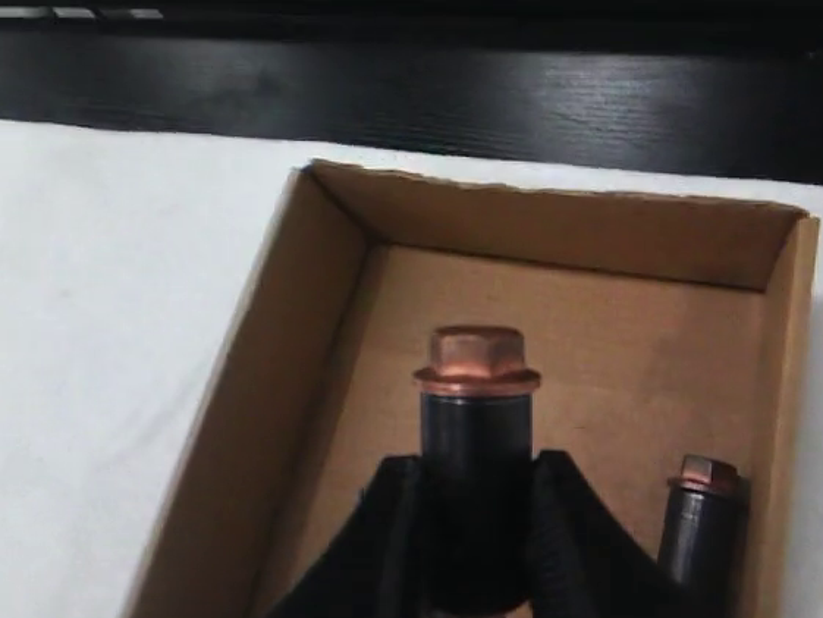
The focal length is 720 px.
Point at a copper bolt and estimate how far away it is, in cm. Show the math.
Position in the image: (477, 360)
Opposite edges: (476, 326), (476, 397)
Span in the image = 397 - 326 = 71 px
Real span: about 1.1 cm
Depth = focal length * real span / span in the image = 720 * 1.1 / 71 = 11.2 cm
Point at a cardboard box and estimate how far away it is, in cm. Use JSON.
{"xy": [660, 309], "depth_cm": 25.6}
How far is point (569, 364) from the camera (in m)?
0.256
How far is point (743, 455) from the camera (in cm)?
23.0
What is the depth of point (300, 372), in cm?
26.5
